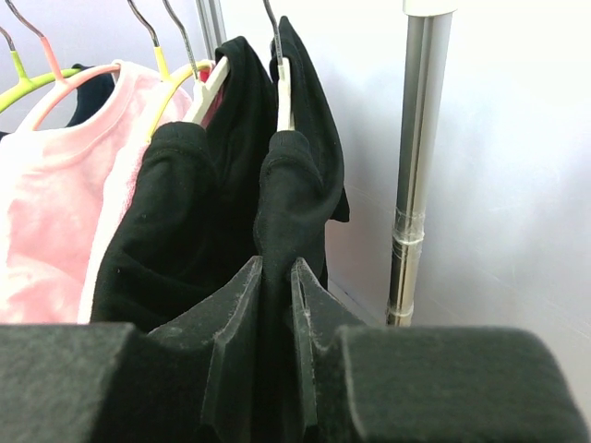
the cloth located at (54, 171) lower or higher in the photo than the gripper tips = higher
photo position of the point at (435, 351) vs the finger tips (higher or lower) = lower
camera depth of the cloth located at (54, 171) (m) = 0.236
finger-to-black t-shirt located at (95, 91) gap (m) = 0.266
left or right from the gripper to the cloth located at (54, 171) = left
